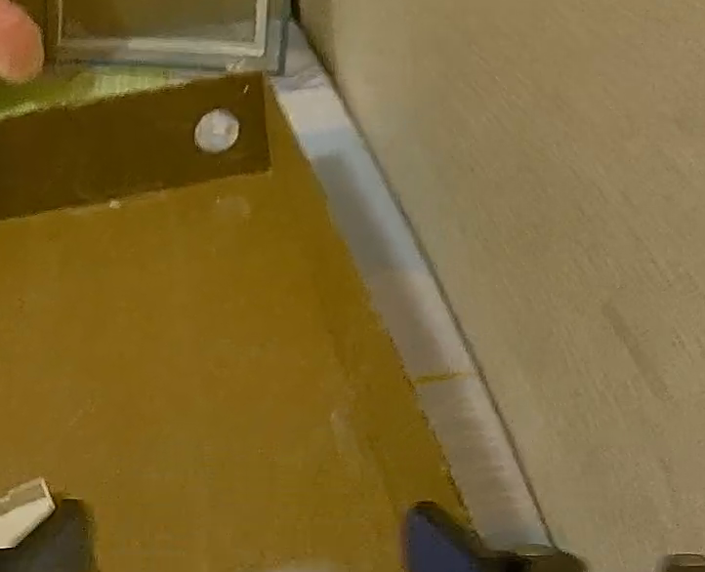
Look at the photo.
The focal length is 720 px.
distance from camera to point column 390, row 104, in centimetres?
40.4 centimetres.
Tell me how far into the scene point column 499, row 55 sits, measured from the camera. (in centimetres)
It's about 25.1 centimetres away.
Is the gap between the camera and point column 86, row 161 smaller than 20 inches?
Yes.
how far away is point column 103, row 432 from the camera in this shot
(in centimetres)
Around 27.7 centimetres.
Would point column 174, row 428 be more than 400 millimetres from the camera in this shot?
No.
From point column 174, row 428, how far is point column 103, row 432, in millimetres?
Around 29 millimetres.
